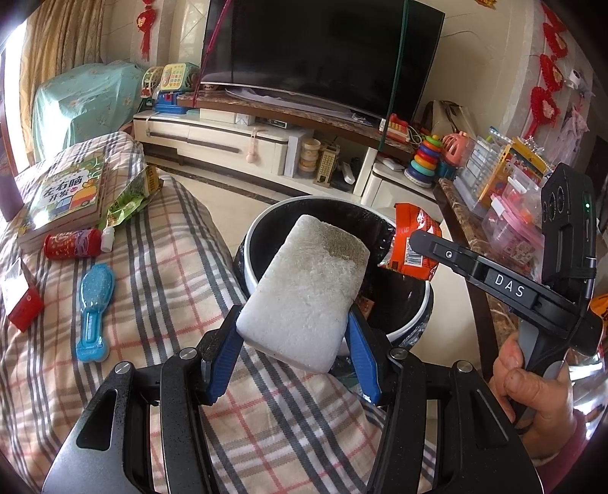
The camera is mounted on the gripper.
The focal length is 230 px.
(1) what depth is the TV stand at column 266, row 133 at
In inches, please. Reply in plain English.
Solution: The depth is 40.2 in.
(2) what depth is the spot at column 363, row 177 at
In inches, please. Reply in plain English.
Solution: The depth is 41.3 in.
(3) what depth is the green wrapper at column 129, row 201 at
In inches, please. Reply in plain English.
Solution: The depth is 9.7 in.
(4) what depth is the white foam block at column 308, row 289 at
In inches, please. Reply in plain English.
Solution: The depth is 4.4 in.
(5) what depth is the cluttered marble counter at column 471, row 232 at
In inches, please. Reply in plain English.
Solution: The depth is 17.8 in.
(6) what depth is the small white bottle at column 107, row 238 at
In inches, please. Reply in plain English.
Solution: The depth is 8.1 in.
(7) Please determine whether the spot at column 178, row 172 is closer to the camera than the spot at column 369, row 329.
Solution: no
